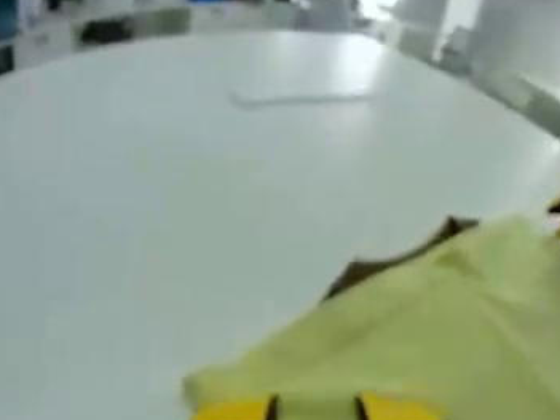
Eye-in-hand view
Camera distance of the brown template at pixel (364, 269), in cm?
Its depth is about 22.5 cm.
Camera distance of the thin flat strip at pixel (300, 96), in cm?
Its depth is about 49.7 cm.
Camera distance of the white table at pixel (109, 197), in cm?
Its depth is about 27.3 cm.
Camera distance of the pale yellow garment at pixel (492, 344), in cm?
Its depth is about 18.0 cm.
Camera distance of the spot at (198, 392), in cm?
Its depth is about 14.5 cm.
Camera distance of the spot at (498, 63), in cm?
Its depth is about 357.3 cm.
